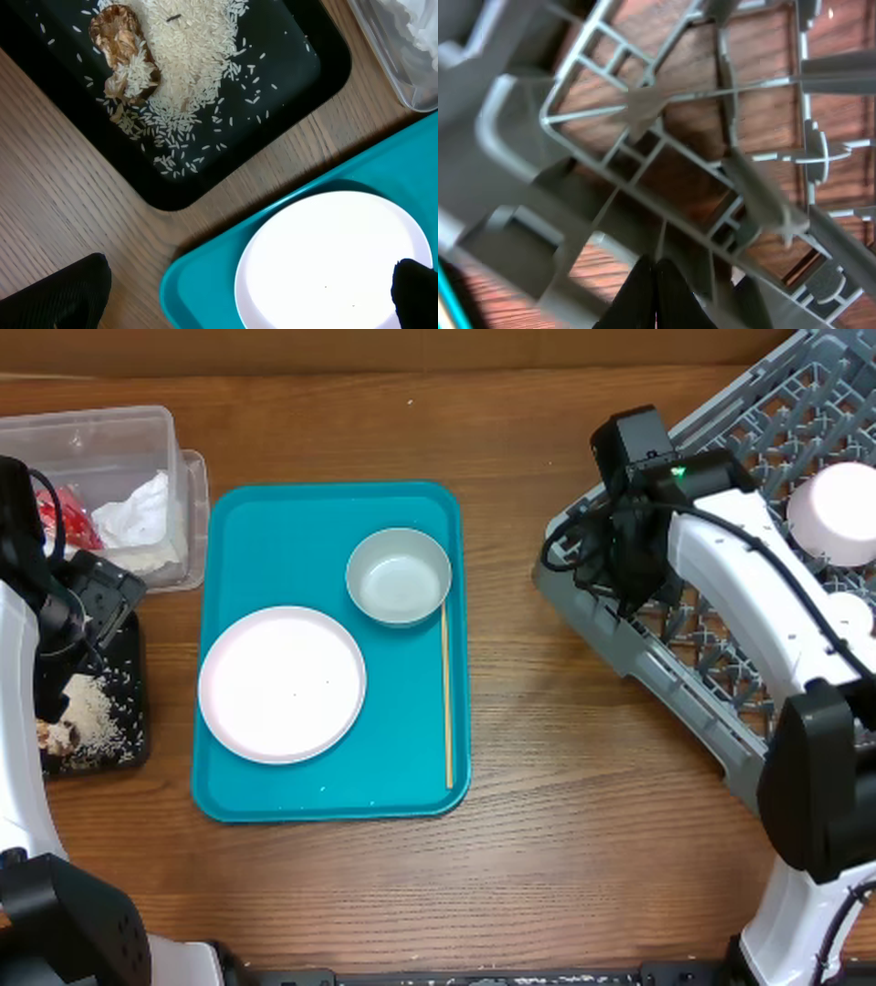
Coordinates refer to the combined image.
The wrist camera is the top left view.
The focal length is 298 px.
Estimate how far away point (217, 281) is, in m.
0.288
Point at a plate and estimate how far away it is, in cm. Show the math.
Location: (325, 261)
Opposite edges: (239, 259), (432, 259)
Apparent size = 432 − 239 = 193 px
Physical size ≈ 18.8 cm
Distance from the camera = focal length × physical size ÷ apparent size = 298 × 18.8 ÷ 193 = 29.0 cm
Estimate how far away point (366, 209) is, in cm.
27.7
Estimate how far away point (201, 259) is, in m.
0.282
